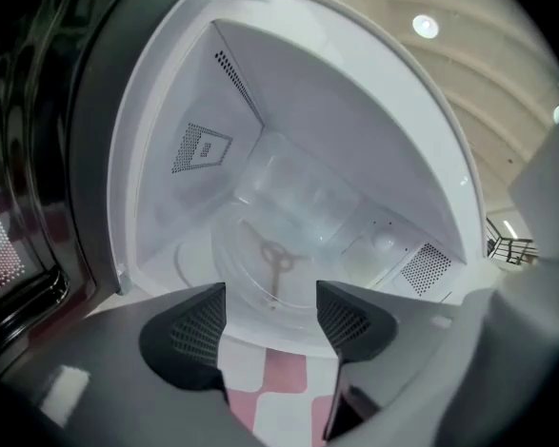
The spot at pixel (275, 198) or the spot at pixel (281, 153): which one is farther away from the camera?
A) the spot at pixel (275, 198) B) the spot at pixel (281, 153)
A) the spot at pixel (275, 198)
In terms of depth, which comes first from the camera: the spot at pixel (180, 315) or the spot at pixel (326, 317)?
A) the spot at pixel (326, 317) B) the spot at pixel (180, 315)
B) the spot at pixel (180, 315)
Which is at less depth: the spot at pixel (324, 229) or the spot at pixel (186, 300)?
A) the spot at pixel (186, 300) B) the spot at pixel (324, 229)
A) the spot at pixel (186, 300)
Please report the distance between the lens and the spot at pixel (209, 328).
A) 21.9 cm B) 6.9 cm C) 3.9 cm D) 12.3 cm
B) 6.9 cm
